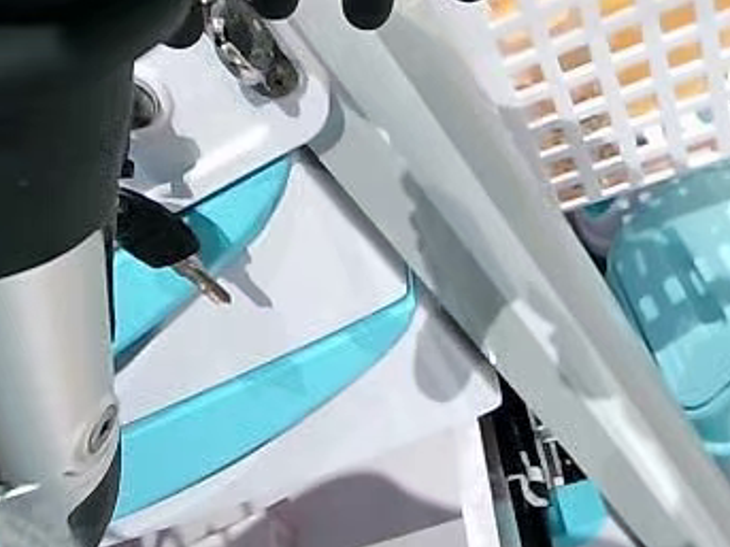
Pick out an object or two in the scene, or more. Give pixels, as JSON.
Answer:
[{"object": "white mesh basket", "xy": [701, 56]}, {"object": "side rail", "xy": [509, 247]}]

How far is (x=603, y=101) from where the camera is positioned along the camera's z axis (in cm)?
29.2

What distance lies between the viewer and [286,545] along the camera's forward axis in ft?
1.488

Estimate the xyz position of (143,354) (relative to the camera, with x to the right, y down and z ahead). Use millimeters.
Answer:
(-98, 35, 289)

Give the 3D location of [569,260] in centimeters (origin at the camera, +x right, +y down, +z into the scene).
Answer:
(9.0, -0.6, 29.7)

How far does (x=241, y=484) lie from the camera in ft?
1.210

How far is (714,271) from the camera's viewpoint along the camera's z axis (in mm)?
453

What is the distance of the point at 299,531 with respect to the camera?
0.458 m

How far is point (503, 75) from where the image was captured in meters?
0.271

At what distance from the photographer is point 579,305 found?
0.307 m

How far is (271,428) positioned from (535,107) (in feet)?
0.646

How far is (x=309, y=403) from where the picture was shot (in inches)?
12.50
